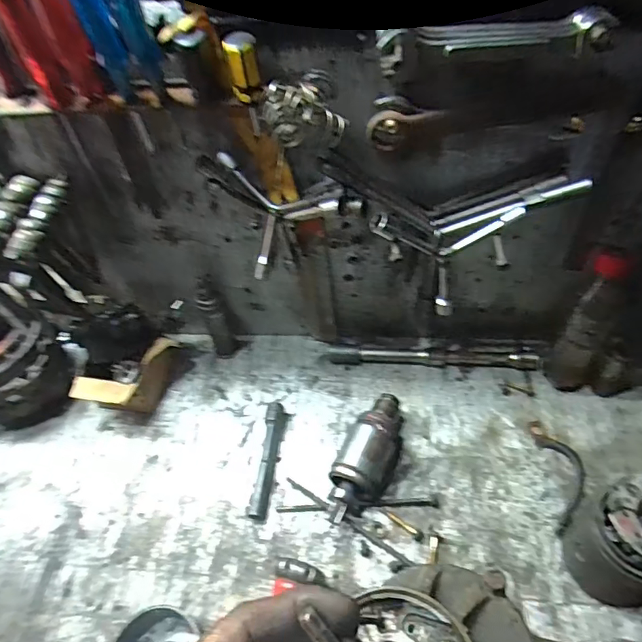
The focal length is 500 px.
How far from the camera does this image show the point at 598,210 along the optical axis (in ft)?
1.567

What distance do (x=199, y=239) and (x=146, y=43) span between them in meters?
0.230

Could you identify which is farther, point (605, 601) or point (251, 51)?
point (605, 601)

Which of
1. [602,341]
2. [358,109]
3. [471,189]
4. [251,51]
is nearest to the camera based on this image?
[251,51]

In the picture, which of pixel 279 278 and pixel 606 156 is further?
pixel 279 278

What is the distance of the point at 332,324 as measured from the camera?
649 millimetres

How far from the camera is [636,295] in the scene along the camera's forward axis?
20.21 inches

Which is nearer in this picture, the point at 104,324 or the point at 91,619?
the point at 91,619

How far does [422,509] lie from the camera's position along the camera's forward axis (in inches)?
20.39

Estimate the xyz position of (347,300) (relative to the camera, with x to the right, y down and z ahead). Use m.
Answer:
(0.033, -0.025, 0.622)

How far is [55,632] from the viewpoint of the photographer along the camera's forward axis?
18.67 inches

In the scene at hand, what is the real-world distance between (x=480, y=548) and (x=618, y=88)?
0.432 m

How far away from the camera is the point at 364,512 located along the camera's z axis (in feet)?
1.704

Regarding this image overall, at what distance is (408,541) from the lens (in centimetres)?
49.6

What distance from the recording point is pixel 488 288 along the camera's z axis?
0.577 m

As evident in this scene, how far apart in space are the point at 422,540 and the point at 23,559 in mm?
411

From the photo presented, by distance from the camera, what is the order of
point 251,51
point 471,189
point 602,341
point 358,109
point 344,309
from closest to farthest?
point 251,51 < point 358,109 < point 471,189 < point 602,341 < point 344,309

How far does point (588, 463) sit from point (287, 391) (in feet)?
1.144

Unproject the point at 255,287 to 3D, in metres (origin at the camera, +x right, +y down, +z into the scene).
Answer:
(-0.080, -0.041, 0.607)

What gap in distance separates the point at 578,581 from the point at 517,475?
0.108 m

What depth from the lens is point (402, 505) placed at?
0.521 metres

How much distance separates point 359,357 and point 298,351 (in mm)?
86

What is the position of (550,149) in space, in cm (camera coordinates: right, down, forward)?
(20.4, -15.2, 44.4)
